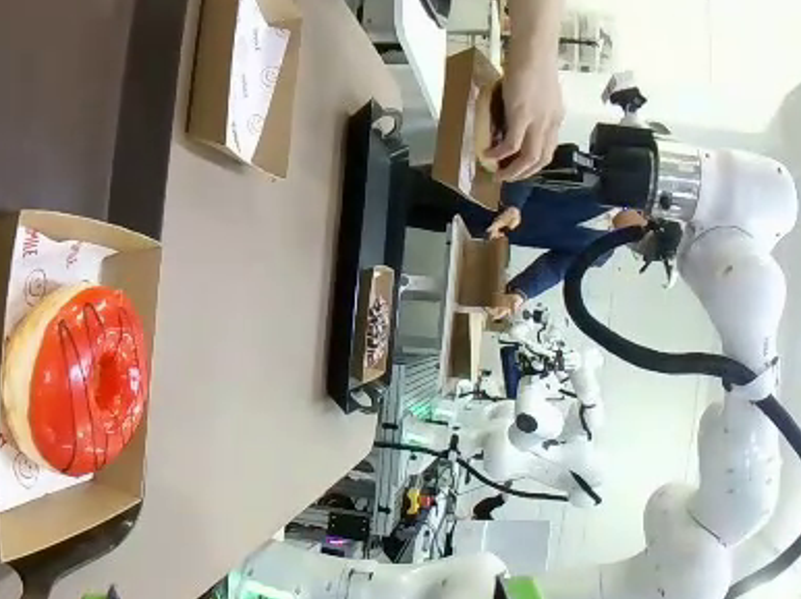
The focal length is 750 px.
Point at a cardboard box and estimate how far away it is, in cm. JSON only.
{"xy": [376, 280], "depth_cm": 96.7}
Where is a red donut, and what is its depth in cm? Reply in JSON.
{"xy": [73, 369], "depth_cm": 32.4}
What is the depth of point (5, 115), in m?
0.31
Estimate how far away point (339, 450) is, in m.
1.04
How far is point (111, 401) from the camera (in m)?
0.35
